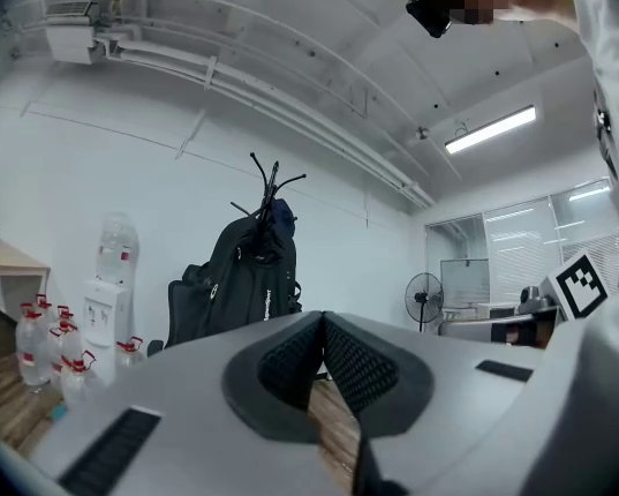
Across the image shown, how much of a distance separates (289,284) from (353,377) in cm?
58.4

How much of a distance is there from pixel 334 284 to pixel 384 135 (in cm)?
221.0

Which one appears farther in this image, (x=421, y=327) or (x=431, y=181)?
(x=431, y=181)

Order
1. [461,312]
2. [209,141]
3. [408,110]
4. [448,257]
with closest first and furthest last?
[209,141]
[408,110]
[461,312]
[448,257]

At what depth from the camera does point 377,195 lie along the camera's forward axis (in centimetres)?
279.2

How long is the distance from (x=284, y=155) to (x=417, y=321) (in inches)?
129.18

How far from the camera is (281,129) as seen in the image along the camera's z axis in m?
1.935

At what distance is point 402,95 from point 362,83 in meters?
0.633

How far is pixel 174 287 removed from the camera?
113.5 centimetres

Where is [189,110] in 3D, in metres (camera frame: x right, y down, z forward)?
(-1.336, -1.450, 1.333)

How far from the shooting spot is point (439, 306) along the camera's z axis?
2478 millimetres

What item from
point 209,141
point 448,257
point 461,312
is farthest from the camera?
point 448,257

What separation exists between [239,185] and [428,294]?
319.4cm

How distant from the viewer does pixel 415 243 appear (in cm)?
308.2

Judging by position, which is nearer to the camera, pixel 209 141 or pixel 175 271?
pixel 175 271

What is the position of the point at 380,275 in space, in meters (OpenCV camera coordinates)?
(1.101, 0.436, 2.579)

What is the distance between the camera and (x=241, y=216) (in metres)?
1.605

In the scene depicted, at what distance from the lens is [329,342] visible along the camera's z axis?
4.08 inches

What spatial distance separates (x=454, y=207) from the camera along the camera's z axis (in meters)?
2.471

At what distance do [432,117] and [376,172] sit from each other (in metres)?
1.429

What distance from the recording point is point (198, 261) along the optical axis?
1.363 m

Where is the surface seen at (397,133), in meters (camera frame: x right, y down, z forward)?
(1.541, -1.990, 2.443)

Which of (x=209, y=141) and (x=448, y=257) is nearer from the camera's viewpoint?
(x=209, y=141)
